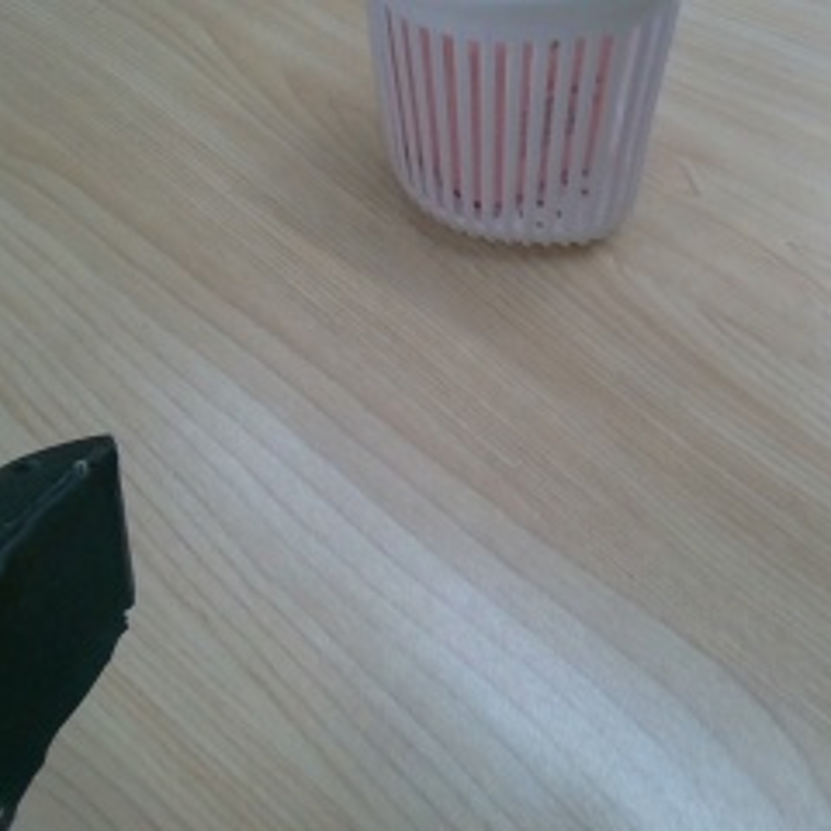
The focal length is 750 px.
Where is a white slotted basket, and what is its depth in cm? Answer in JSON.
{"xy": [517, 77], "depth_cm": 20.2}
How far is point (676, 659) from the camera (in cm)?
18.3
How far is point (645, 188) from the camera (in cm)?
28.3
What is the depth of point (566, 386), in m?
0.231
